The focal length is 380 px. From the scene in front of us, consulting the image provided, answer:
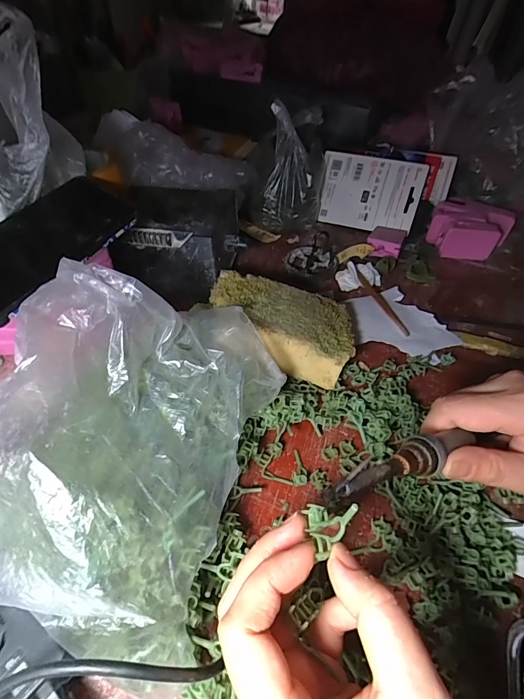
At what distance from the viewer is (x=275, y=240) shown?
0.557 meters

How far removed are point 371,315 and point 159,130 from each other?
13.82 inches

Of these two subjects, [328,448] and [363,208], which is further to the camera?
[363,208]

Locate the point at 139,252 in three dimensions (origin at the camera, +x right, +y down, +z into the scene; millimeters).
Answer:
(-132, -104, 403)

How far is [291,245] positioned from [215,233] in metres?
0.197

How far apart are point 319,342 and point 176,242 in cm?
18.2

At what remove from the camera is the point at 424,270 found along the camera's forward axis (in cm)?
51.9

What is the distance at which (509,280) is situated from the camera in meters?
0.538

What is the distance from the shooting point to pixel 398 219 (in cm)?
57.6

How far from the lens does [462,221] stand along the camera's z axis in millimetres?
549

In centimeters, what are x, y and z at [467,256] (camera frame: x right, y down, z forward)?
(30.3, -13.6, 56.2)

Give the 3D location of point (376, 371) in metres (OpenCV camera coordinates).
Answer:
(0.118, 0.023, 0.391)

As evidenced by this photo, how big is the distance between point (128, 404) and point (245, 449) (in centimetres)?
10.0

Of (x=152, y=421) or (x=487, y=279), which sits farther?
(x=487, y=279)

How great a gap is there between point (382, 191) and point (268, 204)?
17.8 centimetres

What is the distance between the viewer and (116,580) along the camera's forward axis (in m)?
0.182

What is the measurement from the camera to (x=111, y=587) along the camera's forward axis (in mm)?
180

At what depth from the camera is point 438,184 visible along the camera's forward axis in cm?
61.2

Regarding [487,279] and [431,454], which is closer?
[431,454]

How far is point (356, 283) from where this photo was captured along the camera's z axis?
485 mm

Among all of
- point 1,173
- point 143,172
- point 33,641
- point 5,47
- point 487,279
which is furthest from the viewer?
point 487,279

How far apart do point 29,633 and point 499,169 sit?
2.707ft

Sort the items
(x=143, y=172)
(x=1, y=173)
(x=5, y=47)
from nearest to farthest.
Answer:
(x=5, y=47) < (x=1, y=173) < (x=143, y=172)
